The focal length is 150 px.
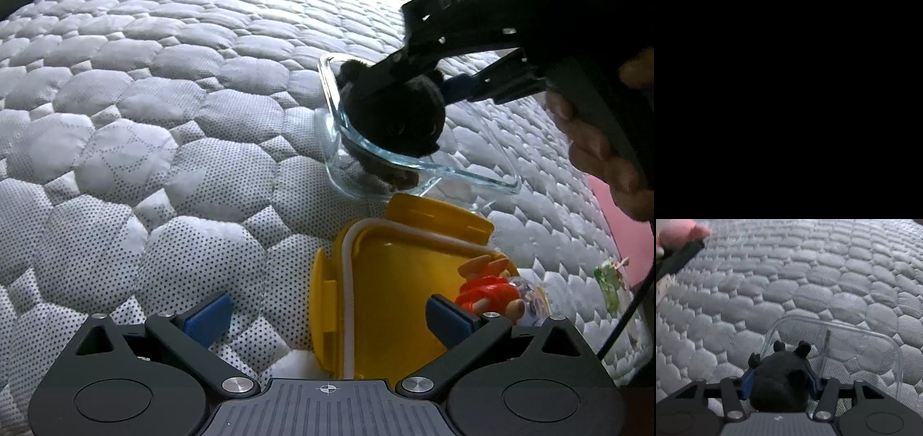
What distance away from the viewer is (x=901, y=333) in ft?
0.734

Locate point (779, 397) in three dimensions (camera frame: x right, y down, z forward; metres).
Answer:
(-0.007, 0.057, 0.113)

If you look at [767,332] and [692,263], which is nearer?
[767,332]

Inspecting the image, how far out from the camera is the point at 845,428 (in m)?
0.045

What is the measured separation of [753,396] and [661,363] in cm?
32.2

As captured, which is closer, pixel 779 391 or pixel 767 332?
pixel 779 391

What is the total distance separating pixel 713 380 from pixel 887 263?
0.499 meters

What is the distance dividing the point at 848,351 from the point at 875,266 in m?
0.251

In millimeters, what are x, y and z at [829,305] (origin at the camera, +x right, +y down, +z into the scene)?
(75, -42, 274)

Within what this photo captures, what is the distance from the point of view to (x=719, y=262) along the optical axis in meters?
0.427

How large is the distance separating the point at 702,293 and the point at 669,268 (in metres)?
0.314

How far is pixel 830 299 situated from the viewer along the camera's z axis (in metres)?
0.280

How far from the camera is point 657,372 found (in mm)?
251

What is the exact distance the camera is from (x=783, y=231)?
46.8 cm

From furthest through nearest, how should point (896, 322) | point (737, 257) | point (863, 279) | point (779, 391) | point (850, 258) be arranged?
point (737, 257) → point (850, 258) → point (863, 279) → point (896, 322) → point (779, 391)

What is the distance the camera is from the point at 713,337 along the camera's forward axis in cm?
27.7

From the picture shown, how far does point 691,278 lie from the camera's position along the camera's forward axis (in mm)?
419

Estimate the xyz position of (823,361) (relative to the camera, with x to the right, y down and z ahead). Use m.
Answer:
(0.054, 0.052, 0.227)

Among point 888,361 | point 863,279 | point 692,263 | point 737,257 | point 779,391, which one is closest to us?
point 779,391

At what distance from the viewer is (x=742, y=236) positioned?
0.507m

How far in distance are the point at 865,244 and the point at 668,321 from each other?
2.096 feet

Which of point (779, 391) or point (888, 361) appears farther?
point (888, 361)

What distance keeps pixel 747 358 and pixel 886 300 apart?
0.298 meters
